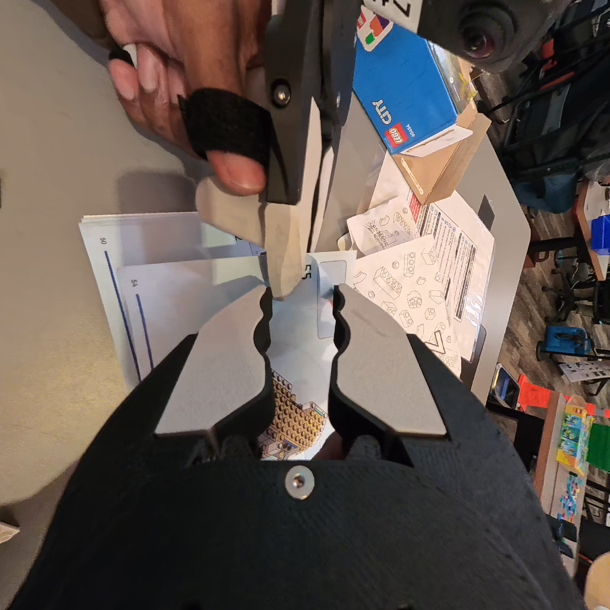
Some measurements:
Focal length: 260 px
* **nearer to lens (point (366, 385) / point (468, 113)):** Point (366, 385)
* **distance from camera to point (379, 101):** 25 cm
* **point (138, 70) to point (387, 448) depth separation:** 5 cm
